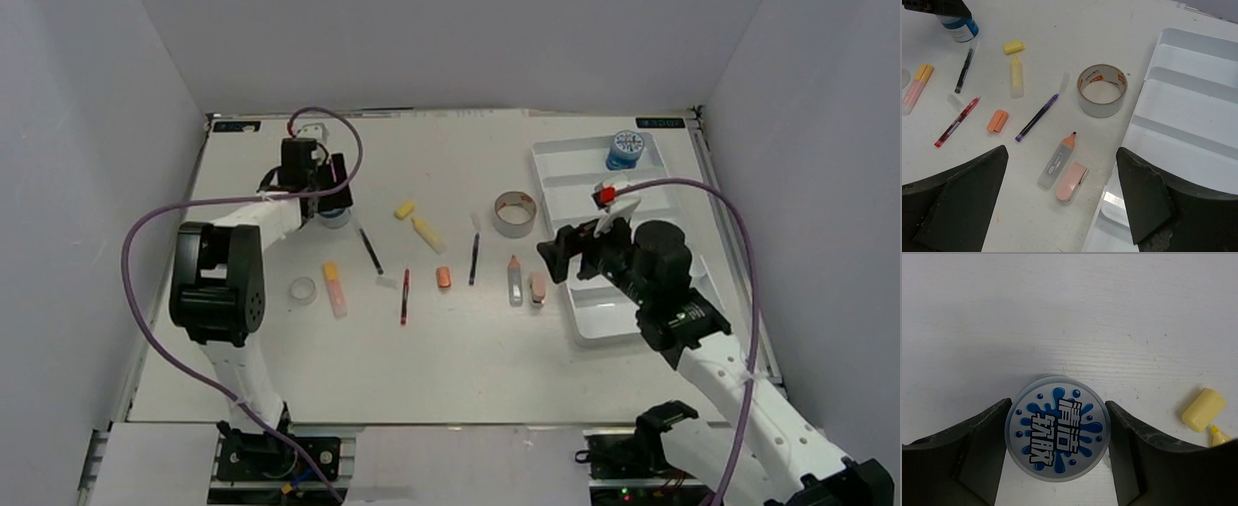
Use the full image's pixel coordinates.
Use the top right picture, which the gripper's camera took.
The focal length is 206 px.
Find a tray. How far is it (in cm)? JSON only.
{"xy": [1185, 105], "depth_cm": 35.9}
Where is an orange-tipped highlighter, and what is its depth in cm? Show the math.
Position in the image: (1058, 160)
Edges: (1042, 187), (1075, 133)
Span in pixels = √((1075 - 1042)² + (187 - 133)²) = 63 px
Actual span ≈ 10.3 cm
Depth = focal length · actual span / span in pixels = 206 · 10.3 / 63 = 33.7 cm
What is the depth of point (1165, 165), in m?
0.32
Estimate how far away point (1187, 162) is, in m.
0.32
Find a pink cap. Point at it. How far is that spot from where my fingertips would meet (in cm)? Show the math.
Where the fingertips would meet: pixel (1061, 152), depth ≈ 14.9 cm
Pink cap: pixel (1071, 182), depth ≈ 29.5 cm
Ahead = object depth - fingertip depth = 29.5 - 14.9 = 14.6 cm
Right of the fingertips ≈ 0.8 cm
Down from the fingertips ≈ 5.9 cm
Straight-line distance = √(ahead² + right² + down²) = √(14.6² + 0.8² + 5.9²) = 15.8 cm
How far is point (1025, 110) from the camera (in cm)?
38.8
